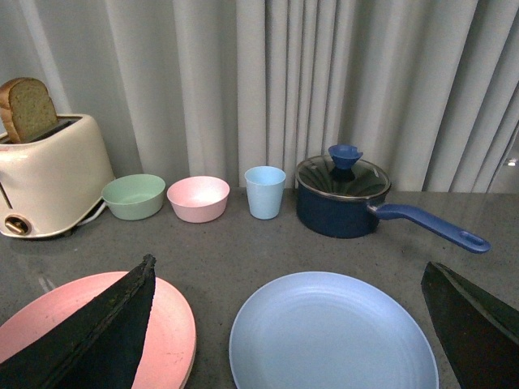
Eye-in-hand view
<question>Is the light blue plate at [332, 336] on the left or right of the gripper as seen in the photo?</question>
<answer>right</answer>
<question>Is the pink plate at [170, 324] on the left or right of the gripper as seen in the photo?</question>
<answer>left</answer>
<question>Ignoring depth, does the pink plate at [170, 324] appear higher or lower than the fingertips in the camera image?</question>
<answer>Lower</answer>
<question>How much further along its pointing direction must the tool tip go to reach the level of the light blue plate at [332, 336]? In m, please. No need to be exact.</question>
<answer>0.18</answer>
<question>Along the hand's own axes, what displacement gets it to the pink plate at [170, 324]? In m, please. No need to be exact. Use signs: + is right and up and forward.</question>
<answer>-0.12, -0.26, 0.18</answer>
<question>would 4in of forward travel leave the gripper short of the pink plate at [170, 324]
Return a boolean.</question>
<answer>True</answer>
